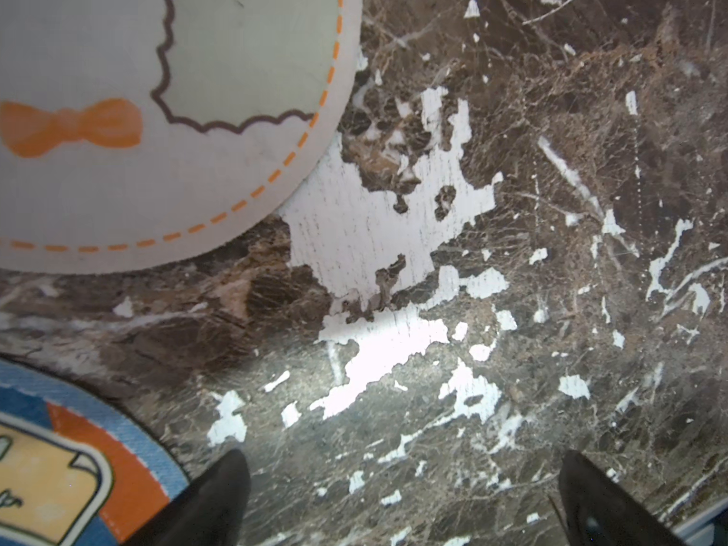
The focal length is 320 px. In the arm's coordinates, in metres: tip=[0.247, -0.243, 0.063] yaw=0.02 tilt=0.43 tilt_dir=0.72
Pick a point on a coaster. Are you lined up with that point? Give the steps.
Coaster: at (147, 120)
Where the gripper would land: (366, 381)
Error right in the picture ≈ -0.068 m
Error up in the picture ≈ 0.097 m
Picture right, in the arm's axes = (cos(yaw), sin(yaw)) = (cos(0.02), sin(0.02)) = (1.000, 0.020)
Picture up, in the arm's axes = (-sin(yaw), cos(yaw)) = (-0.020, 1.000)
Move = error right × picture right + error up × picture up = -0.068 × (1.000, 0.020) + 0.097 × (-0.020, 1.000) = (-0.070, 0.096) m
Target = tip + move = (0.247, -0.243) + (-0.070, 0.096) = (0.177, -0.147) m
Length of the move = √((-0.070)² + 0.096²) = 0.119 m
Lined up (within 0.02 m)? 0.119 ≥ 0.02, so no
